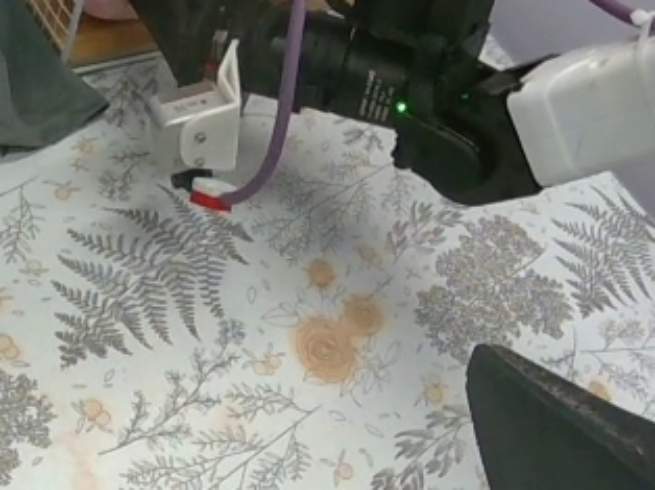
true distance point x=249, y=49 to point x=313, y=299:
16.4 centimeters
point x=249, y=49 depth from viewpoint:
46.3 centimeters
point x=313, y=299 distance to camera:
52.9 centimeters
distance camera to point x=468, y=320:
58.1 centimeters
